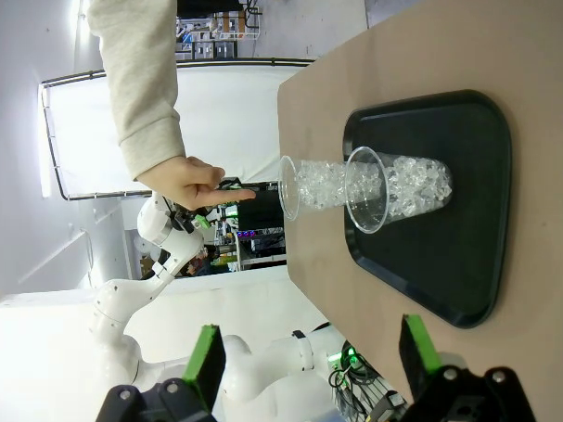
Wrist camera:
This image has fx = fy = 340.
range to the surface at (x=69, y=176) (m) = 2.3
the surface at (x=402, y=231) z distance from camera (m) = 0.5
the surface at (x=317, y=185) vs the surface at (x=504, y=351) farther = surface at (x=317, y=185)
